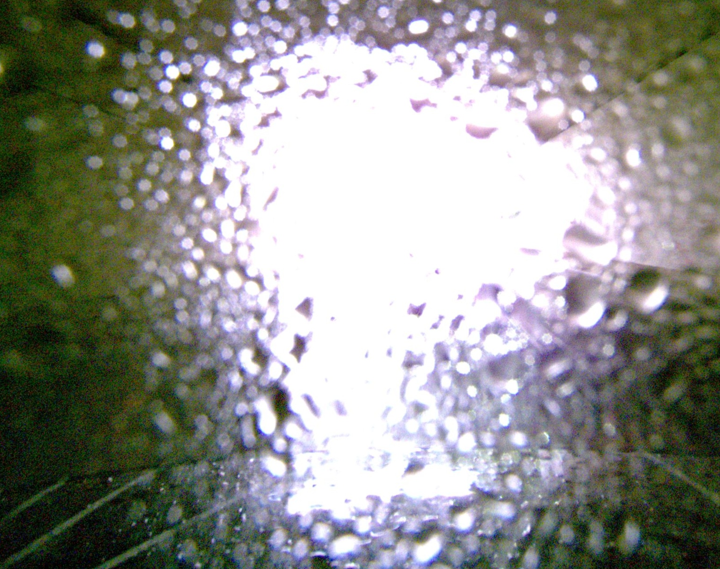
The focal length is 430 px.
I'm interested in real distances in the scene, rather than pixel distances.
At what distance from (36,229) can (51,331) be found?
6.24 ft

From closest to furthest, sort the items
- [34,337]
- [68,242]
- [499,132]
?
1. [34,337]
2. [68,242]
3. [499,132]

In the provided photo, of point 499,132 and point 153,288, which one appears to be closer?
point 153,288

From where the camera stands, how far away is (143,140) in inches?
416

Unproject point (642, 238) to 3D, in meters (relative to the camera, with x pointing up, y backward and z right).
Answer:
(1.54, -13.13, 9.64)

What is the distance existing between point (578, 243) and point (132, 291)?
17.9 metres

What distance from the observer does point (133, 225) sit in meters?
10.4

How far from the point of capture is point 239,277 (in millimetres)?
14223

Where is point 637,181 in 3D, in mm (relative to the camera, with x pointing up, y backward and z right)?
(3520, -13232, 9671)

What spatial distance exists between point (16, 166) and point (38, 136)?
68cm

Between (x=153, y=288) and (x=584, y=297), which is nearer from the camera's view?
(x=584, y=297)

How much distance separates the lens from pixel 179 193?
12.1 m

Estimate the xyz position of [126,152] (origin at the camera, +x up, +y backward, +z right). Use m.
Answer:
(3.00, -10.03, -5.04)

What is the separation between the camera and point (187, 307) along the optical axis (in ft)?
30.1

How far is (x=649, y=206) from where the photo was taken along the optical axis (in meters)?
12.5

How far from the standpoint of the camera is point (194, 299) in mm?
10121

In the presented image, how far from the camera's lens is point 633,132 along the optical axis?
13202 millimetres

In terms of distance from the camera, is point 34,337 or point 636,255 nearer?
point 34,337

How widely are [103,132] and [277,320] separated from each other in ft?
18.4

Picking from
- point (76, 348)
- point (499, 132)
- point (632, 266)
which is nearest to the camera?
point (76, 348)

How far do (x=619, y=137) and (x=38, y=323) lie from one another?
17.3 metres

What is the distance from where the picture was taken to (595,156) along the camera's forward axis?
54.2ft

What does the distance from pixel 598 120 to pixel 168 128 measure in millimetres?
15808
